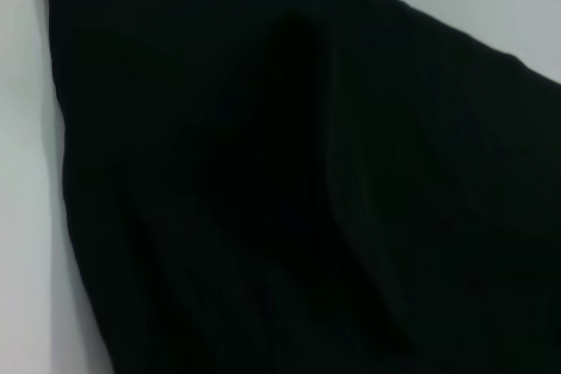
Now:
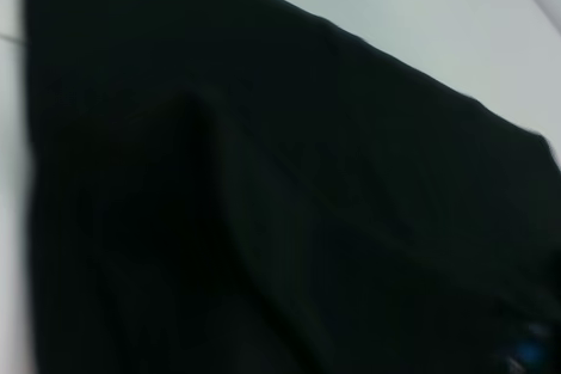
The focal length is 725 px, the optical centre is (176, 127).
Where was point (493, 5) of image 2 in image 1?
out of view
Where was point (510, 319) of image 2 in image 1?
out of view
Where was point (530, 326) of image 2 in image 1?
out of view
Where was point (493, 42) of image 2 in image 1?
out of view
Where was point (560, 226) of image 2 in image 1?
out of view
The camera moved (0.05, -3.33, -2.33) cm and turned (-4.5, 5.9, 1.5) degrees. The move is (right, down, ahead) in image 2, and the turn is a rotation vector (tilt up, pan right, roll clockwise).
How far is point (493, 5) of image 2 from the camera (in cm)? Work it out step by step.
In image 1: out of view, so can't triangulate
Depth ≈ 92.3 cm
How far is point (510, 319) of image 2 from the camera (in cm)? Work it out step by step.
In image 1: out of view, so can't triangulate
Depth ≈ 42.1 cm
